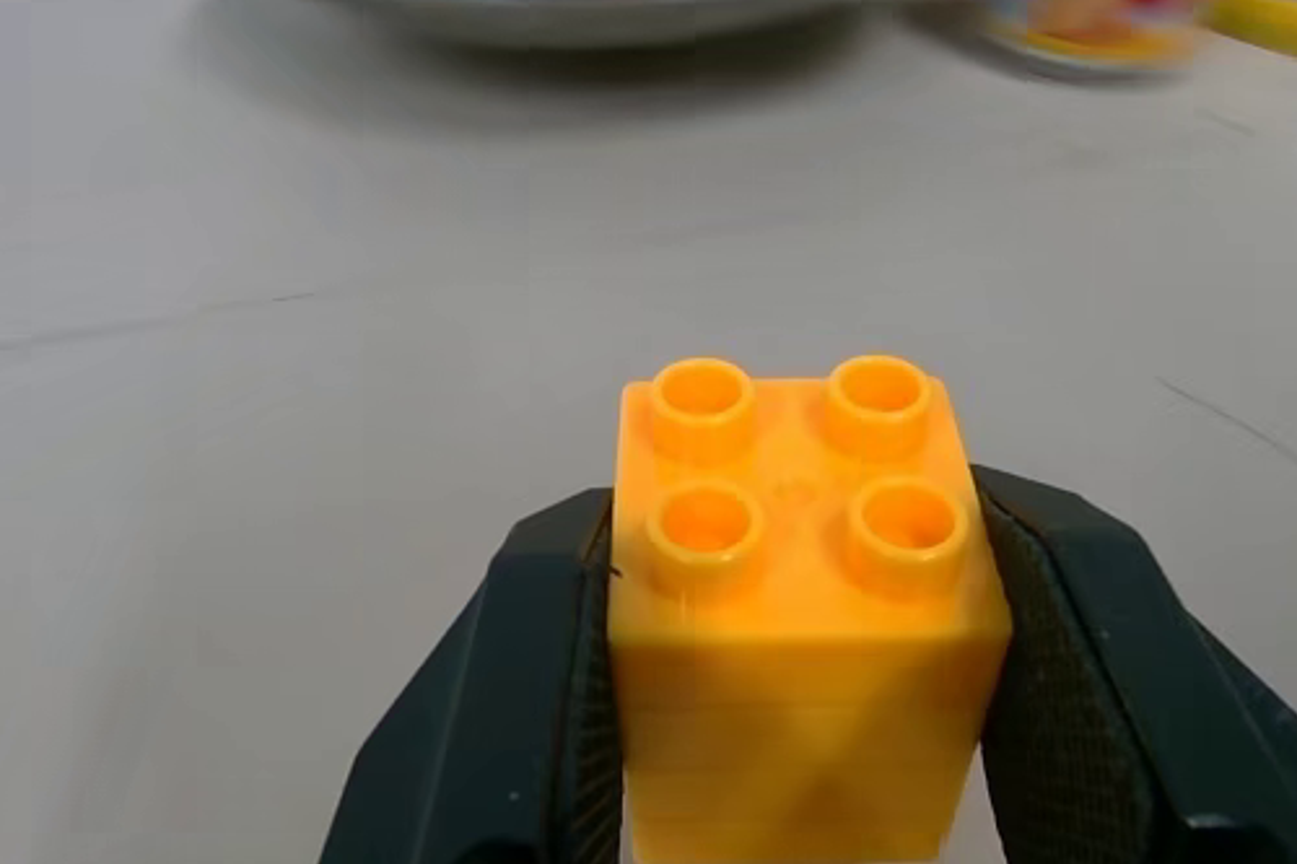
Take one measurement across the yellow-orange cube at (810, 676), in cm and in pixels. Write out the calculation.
True span ~ 4.9 cm
Endpoints: (804, 377), (814, 862)
Span in the image = sqrt((814 - 804)**2 + (862 - 377)**2) = 485 px
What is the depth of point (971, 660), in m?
0.083
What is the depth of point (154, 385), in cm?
18.4
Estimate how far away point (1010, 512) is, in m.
0.086
